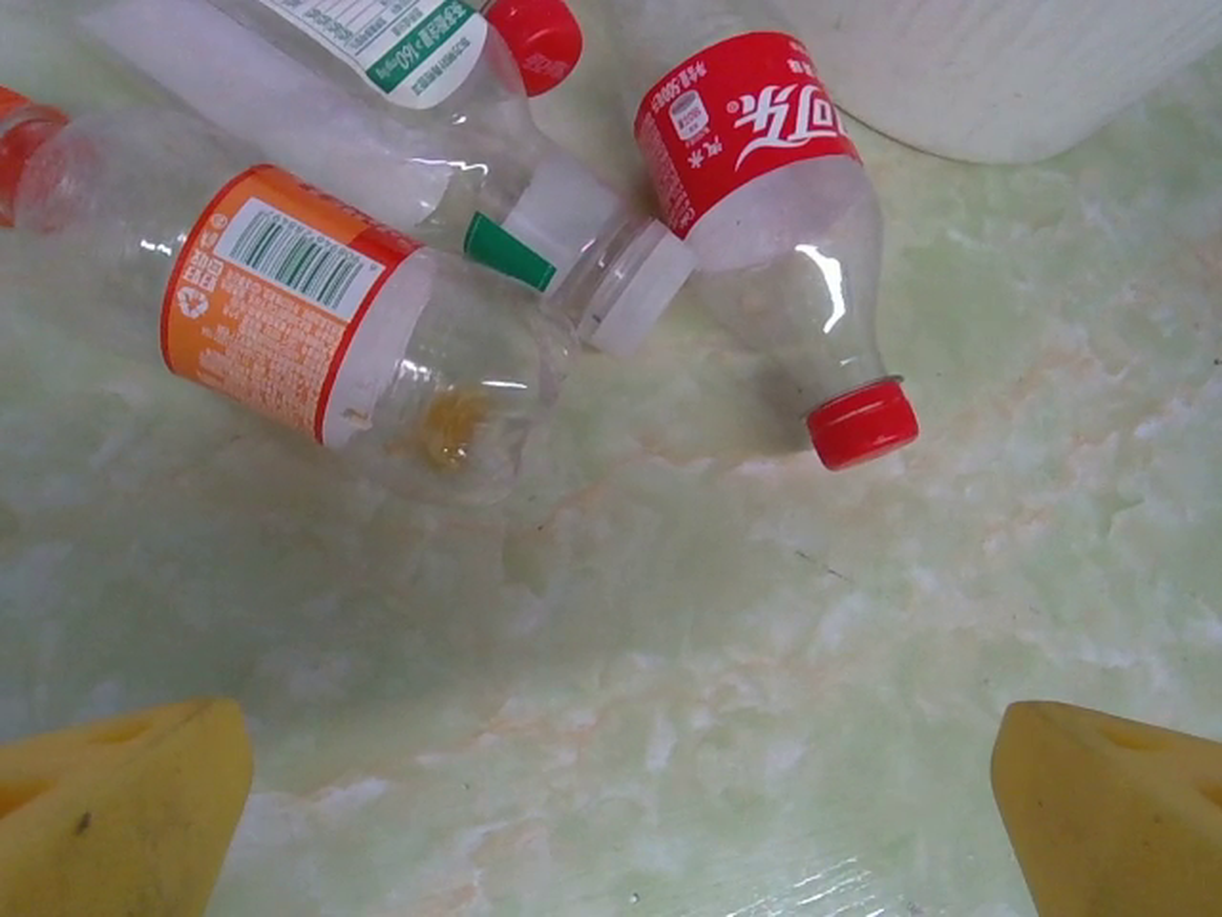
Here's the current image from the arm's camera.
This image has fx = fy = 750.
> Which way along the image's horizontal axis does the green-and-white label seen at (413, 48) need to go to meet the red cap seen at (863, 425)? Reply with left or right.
right
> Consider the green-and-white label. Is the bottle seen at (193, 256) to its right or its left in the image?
left
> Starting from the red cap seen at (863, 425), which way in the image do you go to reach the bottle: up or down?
up
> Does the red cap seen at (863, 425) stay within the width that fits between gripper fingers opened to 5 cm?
Yes
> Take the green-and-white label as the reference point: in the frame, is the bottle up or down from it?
down
